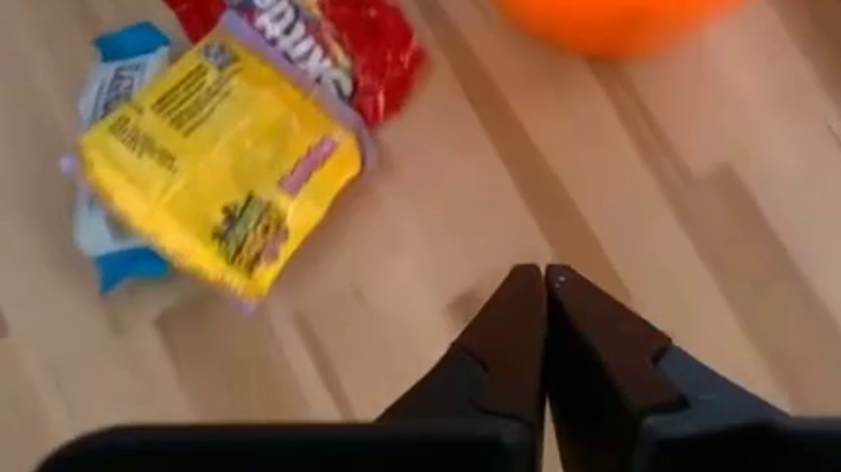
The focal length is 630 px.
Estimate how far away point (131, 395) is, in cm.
21.4
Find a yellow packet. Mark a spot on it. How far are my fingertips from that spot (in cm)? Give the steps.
Where the fingertips would meet: pixel (552, 290), depth ≈ 10.9 cm
Yellow packet: pixel (220, 160), depth ≈ 20.1 cm
Ahead = object depth − fingertip depth = 20.1 − 10.9 = 9.2 cm
Right of the fingertips ≈ -9.7 cm
Down from the fingertips ≈ -2.6 cm
Straight-line distance = √(ahead² + right² + down²) = √(9.2² + (-9.7)² + (-2.6)²) = 13.6 cm
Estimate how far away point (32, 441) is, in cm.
21.2
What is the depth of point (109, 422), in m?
0.213
